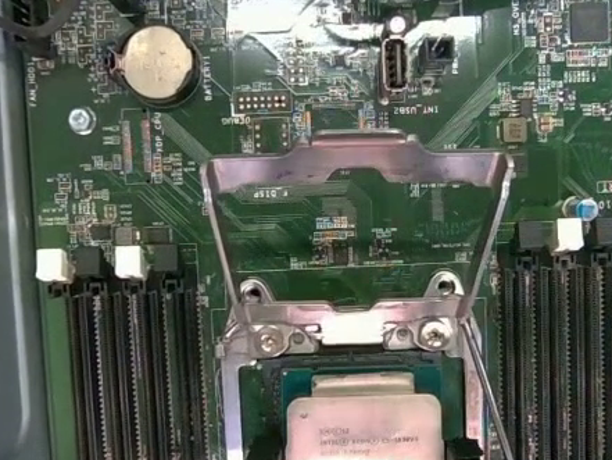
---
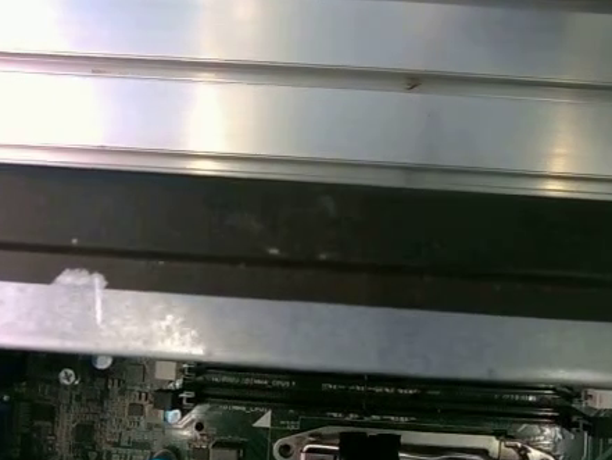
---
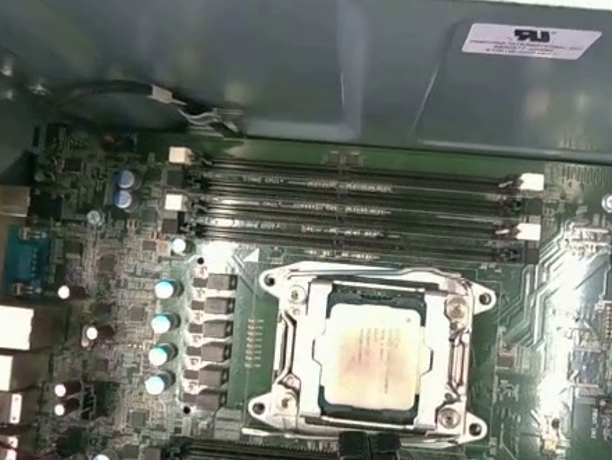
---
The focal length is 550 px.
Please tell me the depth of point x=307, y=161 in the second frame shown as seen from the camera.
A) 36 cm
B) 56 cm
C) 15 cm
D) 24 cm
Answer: D
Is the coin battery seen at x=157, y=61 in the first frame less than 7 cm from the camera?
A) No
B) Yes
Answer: A
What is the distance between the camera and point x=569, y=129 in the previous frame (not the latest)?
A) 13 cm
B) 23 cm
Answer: B
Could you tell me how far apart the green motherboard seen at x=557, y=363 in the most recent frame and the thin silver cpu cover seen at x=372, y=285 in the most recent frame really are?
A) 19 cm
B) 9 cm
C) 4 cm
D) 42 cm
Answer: B
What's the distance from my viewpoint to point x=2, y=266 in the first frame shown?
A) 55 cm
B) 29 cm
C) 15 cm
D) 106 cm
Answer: C
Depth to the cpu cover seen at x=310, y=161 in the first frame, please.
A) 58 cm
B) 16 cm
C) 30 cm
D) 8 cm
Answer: B
